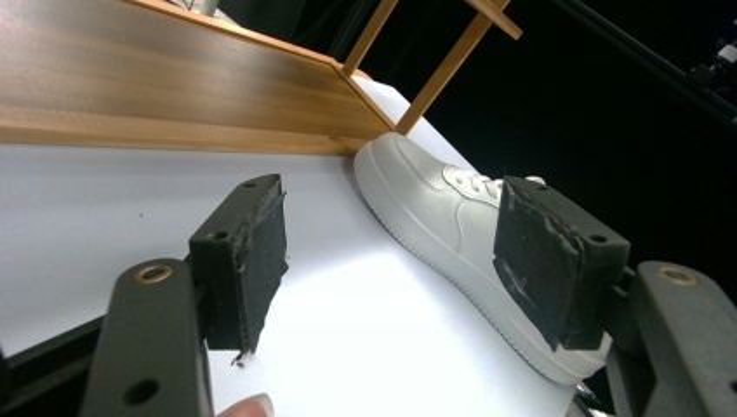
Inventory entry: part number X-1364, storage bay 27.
**Question:** Who is nearer to the camera, the surface at 487,148 or the surface at 421,381? Answer in a sentence.
**Answer:** It's the surface at 421,381.

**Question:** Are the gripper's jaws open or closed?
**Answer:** The gripper's jaws are open, with a wide gap between them.

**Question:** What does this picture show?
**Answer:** Two dark gripper jaws reach over a white surface where a white sneaker sits beside a wooden structure, with a dark background behind.

**Question:** Looking at this photo, what's the depth of the sneaker located at 470,235, in cm? Tell me briefly.
**Answer:** Depth: 31 centimeters.

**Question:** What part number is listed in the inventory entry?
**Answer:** The part number listed is X-1364.

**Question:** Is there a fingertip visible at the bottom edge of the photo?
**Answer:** Yes, there is.

